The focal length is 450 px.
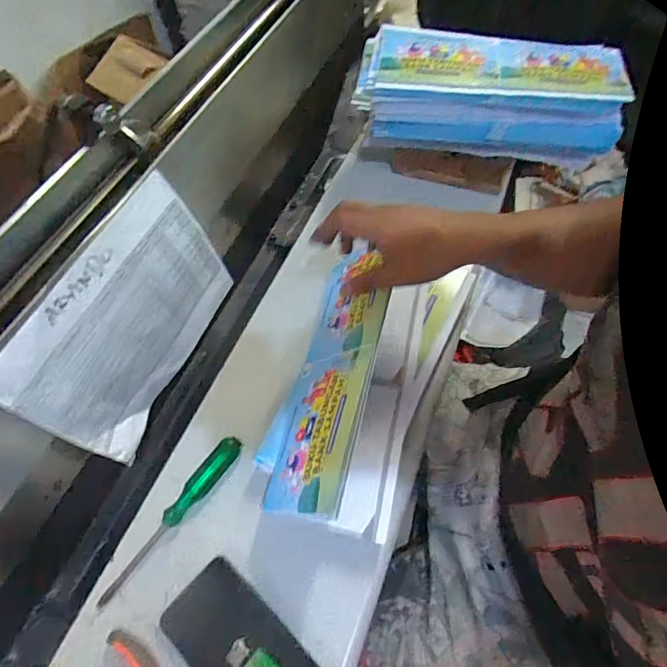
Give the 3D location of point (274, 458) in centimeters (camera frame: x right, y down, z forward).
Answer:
(-5.8, 12.2, 44.5)

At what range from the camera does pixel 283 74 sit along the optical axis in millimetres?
718

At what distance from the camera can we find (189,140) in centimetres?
62.5

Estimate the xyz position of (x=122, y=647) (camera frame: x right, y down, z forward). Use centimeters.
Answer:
(-18.0, 26.7, 38.8)

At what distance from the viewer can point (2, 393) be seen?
418 mm

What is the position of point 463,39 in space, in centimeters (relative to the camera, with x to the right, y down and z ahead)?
(17.3, -39.2, 60.7)

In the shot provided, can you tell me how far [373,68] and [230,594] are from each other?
62.8 centimetres

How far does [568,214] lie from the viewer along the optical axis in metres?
0.429

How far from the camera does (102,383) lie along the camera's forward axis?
0.513 metres

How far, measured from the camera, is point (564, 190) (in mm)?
1040

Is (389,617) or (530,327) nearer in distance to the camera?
(389,617)

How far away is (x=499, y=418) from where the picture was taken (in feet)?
1.679

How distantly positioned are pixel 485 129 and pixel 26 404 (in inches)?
24.00

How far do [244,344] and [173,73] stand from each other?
33.0 cm

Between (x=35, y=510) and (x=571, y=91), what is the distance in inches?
31.51

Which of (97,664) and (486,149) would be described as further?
(486,149)

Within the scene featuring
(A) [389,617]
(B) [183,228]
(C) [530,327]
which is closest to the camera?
(A) [389,617]

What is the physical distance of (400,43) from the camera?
59.7cm

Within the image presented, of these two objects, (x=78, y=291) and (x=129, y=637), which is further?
(x=78, y=291)

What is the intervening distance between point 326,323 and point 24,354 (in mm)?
296

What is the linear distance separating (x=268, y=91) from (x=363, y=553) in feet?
2.174

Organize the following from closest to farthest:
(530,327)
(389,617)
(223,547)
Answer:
1. (223,547)
2. (389,617)
3. (530,327)

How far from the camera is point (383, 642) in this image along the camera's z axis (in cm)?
48.3
